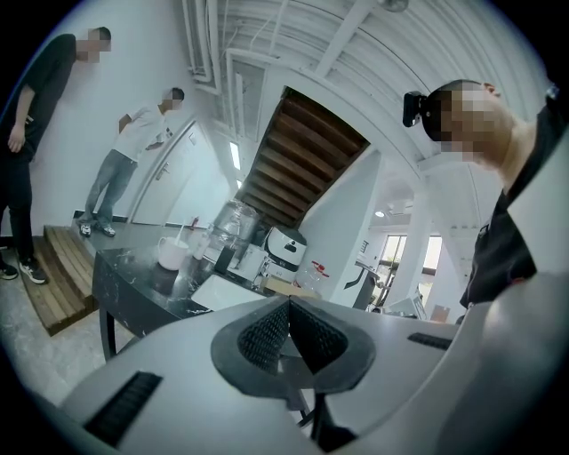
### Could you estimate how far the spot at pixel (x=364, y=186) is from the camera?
141.5 centimetres.

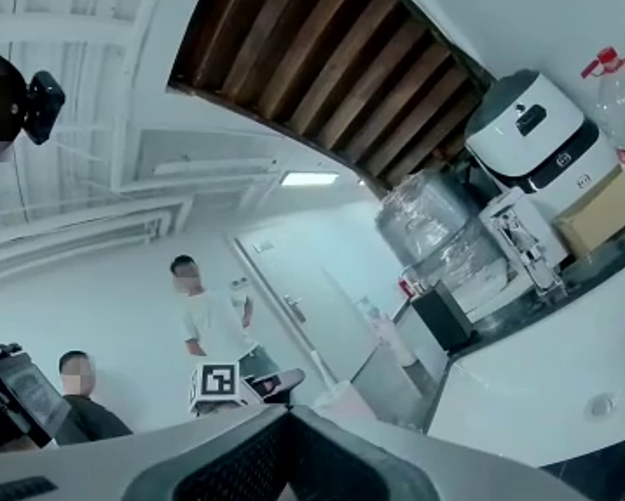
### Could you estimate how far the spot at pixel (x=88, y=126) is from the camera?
116.0 centimetres.

